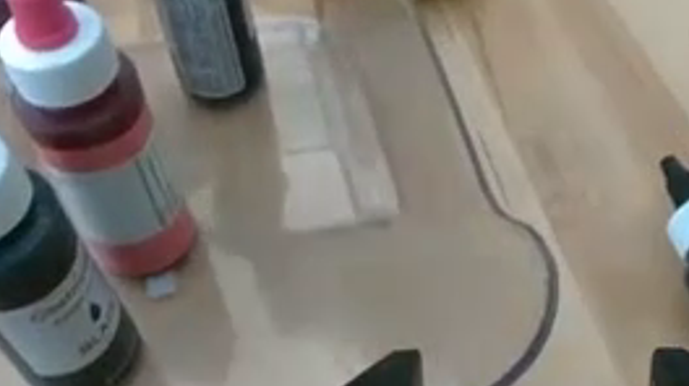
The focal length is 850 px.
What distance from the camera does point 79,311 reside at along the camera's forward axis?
243 mm

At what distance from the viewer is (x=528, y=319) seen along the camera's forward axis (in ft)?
0.926

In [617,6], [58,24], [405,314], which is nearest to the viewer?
[58,24]

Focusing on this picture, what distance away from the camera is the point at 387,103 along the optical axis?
0.349 metres

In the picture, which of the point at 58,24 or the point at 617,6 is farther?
the point at 617,6

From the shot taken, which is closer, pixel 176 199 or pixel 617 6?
pixel 176 199

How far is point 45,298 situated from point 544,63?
22.2 cm

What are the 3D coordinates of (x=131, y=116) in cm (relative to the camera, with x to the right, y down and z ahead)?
(-5.9, -2.2, 25.4)

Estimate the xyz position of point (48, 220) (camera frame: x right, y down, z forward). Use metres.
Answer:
(-0.073, 0.007, 0.224)

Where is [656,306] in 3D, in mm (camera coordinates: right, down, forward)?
(108, 39, 281)

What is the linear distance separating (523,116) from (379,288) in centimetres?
9.9

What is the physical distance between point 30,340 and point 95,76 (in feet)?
0.239

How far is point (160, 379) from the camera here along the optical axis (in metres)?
0.281

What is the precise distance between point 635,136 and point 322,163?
0.410 feet

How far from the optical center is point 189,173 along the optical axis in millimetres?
334

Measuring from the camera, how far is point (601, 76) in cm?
35.1

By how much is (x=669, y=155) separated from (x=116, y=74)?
206 mm

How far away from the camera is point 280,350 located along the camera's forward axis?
283 millimetres

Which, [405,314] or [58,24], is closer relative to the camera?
[58,24]

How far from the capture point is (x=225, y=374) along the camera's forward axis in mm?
280

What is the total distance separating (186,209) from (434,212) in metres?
0.088

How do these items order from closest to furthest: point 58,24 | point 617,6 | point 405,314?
point 58,24
point 405,314
point 617,6

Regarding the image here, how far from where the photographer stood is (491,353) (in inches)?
10.86
